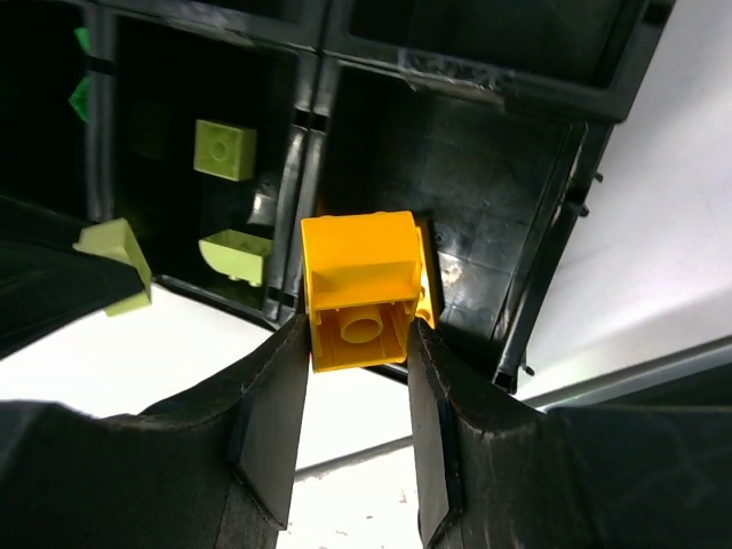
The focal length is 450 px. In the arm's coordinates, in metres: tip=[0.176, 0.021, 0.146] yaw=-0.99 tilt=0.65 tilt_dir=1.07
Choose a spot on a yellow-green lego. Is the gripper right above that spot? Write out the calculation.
Yellow-green lego: pixel (224, 148)
Where the gripper would land: (358, 327)
Gap right in the picture ≈ -0.133 m
Gap up in the picture ≈ 0.053 m
Picture right, in the arm's axes = (cos(yaw), sin(yaw)) = (cos(-0.99), sin(-0.99)) = (0.549, -0.836)
Picture up, in the arm's axes = (-sin(yaw), cos(yaw)) = (0.836, 0.549)
Move = gap right * picture right + gap up * picture up = -0.133 * (0.549, -0.836) + 0.053 * (0.836, 0.549) = (-0.029, 0.140) m
New position = tip + move = (0.176, 0.021) + (-0.029, 0.140) = (0.147, 0.161) m
Distance to move = sqrt((-0.029)^2 + 0.140^2) = 0.143 m
Lined up (within 0.02 m)? 0.143 >= 0.02, so no
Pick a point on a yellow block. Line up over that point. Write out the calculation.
Yellow block: pixel (361, 257)
Where the gripper would land: (358, 327)
Gap right in the picture ≈ 0.009 m
Gap up in the picture ≈ 0.030 m
Picture right, in the arm's axes = (cos(yaw), sin(yaw)) = (cos(-0.99), sin(-0.99)) = (0.549, -0.836)
Picture up, in the arm's axes = (-sin(yaw), cos(yaw)) = (0.836, 0.549)
Move = gap right * picture right + gap up * picture up = 0.009 * (0.549, -0.836) + 0.030 * (0.836, 0.549) = (0.030, 0.009) m
New position = tip + move = (0.176, 0.021) + (0.030, 0.009) = (0.206, 0.030) m
Distance to move = sqrt(0.030^2 + 0.009^2) = 0.031 m
Lined up before the move (within 0.02 m)? 0.031 >= 0.02, so no
